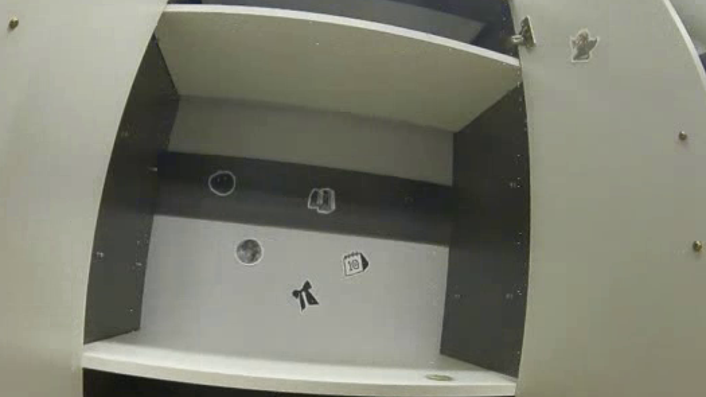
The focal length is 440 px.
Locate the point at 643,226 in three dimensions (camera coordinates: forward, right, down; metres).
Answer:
(0.285, 0.226, 0.012)

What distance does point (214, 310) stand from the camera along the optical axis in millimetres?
582

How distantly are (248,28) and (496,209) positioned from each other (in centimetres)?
39.5

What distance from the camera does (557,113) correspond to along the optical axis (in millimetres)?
425

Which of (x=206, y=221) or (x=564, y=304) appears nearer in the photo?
(x=564, y=304)

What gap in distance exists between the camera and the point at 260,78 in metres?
0.59

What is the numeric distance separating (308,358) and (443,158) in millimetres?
418

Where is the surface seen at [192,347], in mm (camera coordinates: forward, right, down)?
(563, -233, 236)

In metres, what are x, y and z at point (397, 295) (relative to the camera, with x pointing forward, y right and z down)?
(0.643, 0.068, 0.165)

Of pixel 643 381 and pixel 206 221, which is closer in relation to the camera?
pixel 643 381

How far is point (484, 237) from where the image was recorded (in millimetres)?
563

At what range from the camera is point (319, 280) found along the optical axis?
622 millimetres

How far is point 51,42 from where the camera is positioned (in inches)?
8.43

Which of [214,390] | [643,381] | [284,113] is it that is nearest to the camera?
[643,381]

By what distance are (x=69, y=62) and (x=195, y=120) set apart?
395mm

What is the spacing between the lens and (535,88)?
0.47m

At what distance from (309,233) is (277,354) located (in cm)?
20.7

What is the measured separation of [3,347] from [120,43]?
299mm

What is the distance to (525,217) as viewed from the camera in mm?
465

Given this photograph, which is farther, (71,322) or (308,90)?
(308,90)

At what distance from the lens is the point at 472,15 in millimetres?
614

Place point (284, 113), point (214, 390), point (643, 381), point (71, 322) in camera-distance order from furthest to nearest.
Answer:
point (284, 113)
point (214, 390)
point (71, 322)
point (643, 381)

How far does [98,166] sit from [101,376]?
0.24 m
